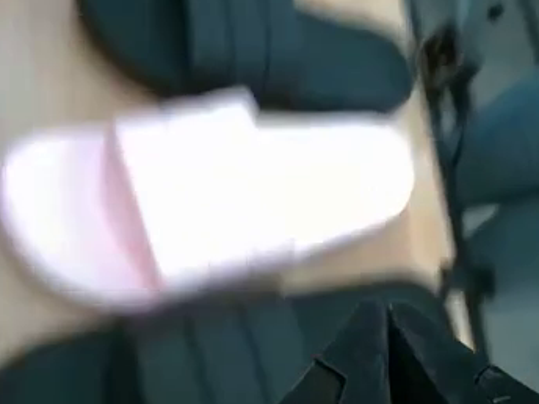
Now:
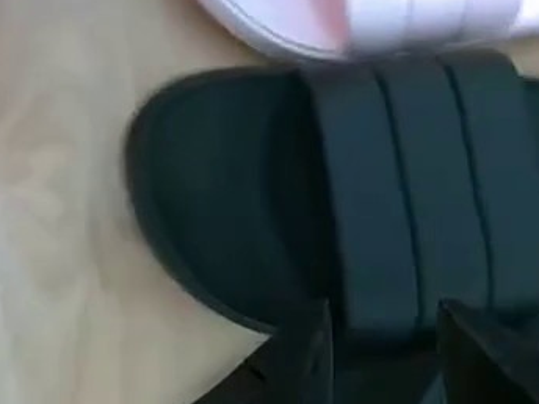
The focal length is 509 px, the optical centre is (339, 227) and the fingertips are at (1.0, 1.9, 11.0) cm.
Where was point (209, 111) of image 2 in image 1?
[46, 367]
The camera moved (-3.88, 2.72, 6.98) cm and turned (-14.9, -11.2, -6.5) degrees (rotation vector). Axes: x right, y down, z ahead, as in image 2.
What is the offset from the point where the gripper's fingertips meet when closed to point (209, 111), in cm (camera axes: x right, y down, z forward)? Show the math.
Match in image 1: (46, 367)
Lens distortion: small
Corrected for the turn = (46, 367) rotated by (14.9, 11.2, 6.5) degrees = (167, 201)
Disparity in y = 201 - 111 = 90 px
Pixels from centre = 201 - 227 = -26 px
Depth = (focal length × move down - pixels from centre × move ahead) / disparity = (509 × 2.72 - (-26) × 6.98) / 90 = (1384.48 - (-181.48)) / 90 = 1565.96 / 90 = 17.4 cm
Right of the camera = (x - centre x) × depth / focal length = (209 - 339) × 17.4 / 509 = -4.4 cm
Down from the camera = (y - centre y) × depth / focal length = (111 - 227) × 17.4 / 509 = -4.0 cm
Offset = (right, down, depth) - fingertips = (-4.4, -4.0, 17.4) - (1.0, 1.9, 11.0) = (-5.4, -5.9, 6.4) cm
Between the fingers? no
